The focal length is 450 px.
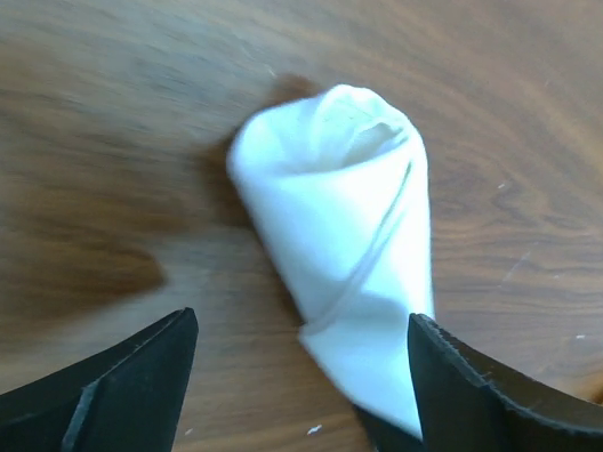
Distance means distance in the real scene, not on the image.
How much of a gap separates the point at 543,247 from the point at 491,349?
79mm

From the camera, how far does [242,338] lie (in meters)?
0.189

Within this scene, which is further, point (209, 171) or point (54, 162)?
point (209, 171)

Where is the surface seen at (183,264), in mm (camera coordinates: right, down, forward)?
(-43, 14, 164)

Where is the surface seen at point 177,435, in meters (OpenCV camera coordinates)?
(-0.053, 0.090, 0.190)

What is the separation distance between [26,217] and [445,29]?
17.0cm

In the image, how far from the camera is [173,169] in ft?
0.494

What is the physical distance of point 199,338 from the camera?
0.178 m

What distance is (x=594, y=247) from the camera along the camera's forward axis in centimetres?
32.6

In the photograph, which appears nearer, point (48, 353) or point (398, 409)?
point (48, 353)

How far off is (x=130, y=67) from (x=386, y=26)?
9.5 centimetres

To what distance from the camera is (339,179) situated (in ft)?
0.454

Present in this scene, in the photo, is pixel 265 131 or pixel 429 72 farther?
pixel 429 72

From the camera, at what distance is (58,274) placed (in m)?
0.144

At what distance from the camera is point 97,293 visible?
0.499 feet

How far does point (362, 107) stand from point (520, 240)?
0.165 meters

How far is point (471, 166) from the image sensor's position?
0.223 meters

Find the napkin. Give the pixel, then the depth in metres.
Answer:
(340, 233), 0.145 metres
